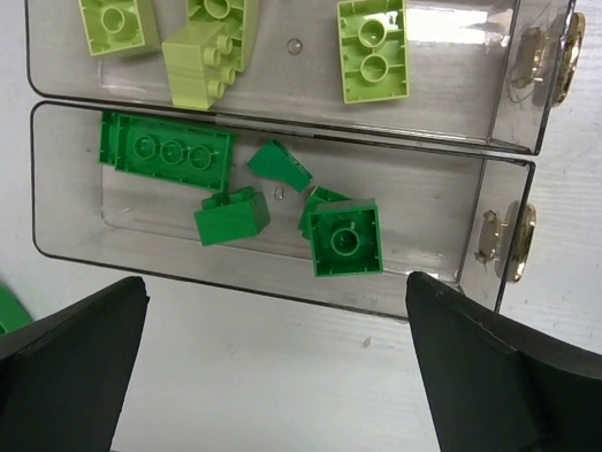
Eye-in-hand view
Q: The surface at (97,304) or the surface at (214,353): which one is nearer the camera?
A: The surface at (97,304)
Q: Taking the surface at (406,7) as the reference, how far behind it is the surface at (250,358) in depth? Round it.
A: Approx. 6 cm
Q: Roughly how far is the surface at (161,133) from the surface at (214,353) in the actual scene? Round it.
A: Approx. 14 cm
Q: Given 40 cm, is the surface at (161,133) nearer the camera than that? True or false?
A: True
